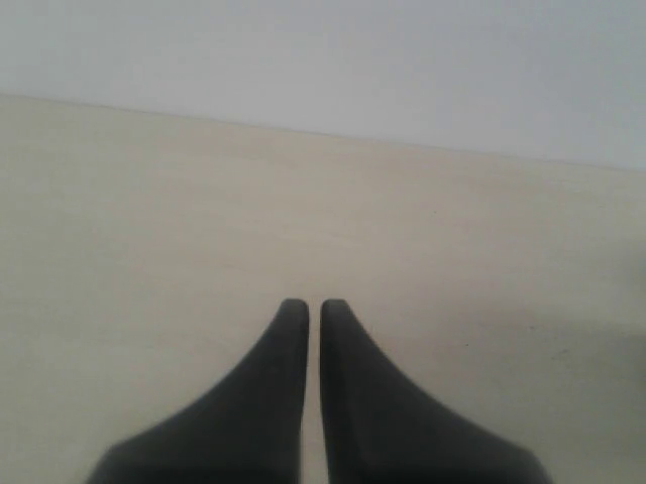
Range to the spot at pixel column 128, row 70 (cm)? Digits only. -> 68.3
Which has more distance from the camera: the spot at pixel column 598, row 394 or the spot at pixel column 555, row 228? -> spot at pixel column 555, row 228
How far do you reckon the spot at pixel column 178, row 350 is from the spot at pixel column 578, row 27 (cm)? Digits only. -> 58.2
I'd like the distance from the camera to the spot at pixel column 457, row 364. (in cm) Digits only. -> 36.7
